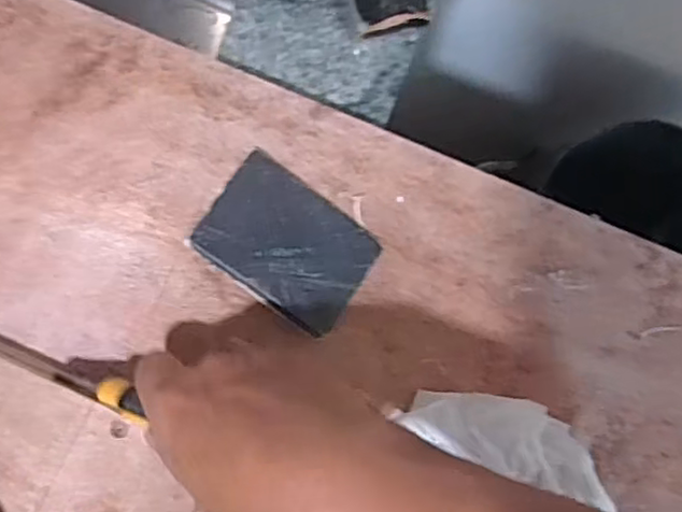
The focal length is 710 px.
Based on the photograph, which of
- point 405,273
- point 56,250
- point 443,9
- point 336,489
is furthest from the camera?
point 443,9

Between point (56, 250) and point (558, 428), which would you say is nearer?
point (56, 250)

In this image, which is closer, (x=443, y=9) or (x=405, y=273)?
(x=405, y=273)

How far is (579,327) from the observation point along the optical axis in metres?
0.44

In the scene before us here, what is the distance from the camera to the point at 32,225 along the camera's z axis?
38.3 centimetres

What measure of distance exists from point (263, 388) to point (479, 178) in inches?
8.16

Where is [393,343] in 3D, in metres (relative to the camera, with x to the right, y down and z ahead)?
(0.030, 0.052, 0.417)

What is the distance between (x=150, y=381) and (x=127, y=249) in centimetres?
9.3

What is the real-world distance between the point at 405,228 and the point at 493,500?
191mm

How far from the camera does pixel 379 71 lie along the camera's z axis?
1.474ft

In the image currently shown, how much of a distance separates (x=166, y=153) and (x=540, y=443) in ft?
0.90

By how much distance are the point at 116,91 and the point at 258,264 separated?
0.415 feet

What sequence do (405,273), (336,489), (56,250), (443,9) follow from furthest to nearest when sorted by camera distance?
1. (443,9)
2. (405,273)
3. (56,250)
4. (336,489)

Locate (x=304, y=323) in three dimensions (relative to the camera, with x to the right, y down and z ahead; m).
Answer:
(-0.021, 0.038, 0.399)

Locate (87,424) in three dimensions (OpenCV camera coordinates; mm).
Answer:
(-134, 89, 359)

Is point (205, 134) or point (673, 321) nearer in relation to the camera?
point (205, 134)

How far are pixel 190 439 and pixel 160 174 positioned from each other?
0.17 m

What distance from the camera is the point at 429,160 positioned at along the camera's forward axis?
432mm

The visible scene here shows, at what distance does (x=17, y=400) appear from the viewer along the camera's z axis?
354mm

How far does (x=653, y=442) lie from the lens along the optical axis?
447 mm

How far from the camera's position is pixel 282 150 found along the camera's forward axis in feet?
1.36

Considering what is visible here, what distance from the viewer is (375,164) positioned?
423 mm

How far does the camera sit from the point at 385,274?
421 mm
